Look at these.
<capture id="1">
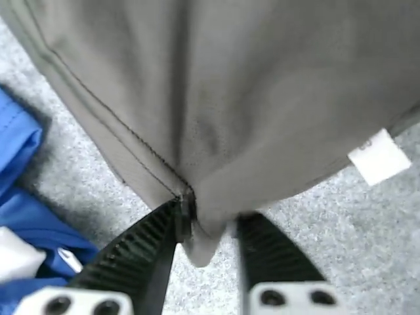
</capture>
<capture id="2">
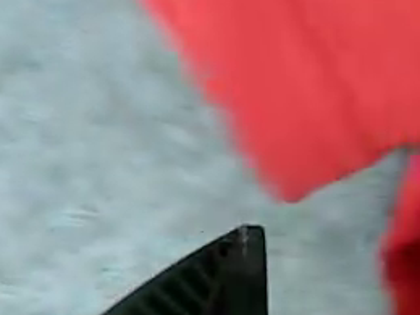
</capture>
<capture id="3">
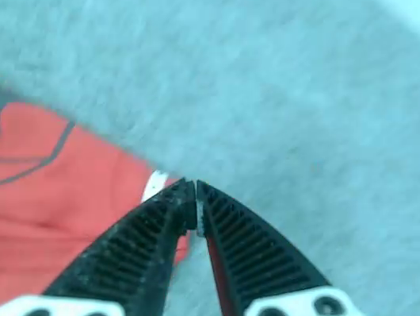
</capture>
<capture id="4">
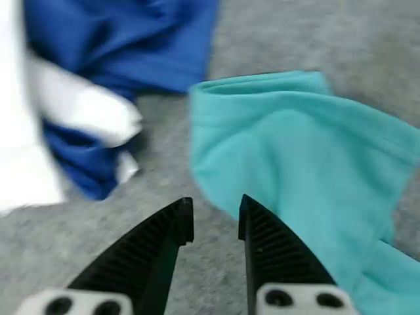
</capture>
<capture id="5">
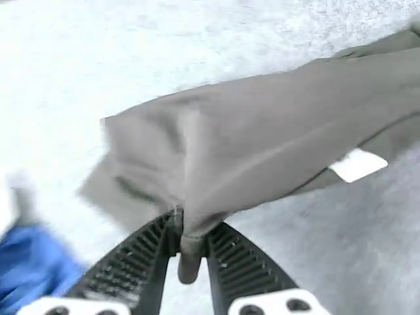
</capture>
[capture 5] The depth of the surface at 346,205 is 0.283 meters.
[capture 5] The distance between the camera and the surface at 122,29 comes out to 0.329 meters.
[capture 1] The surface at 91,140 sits 0.135 meters from the camera.
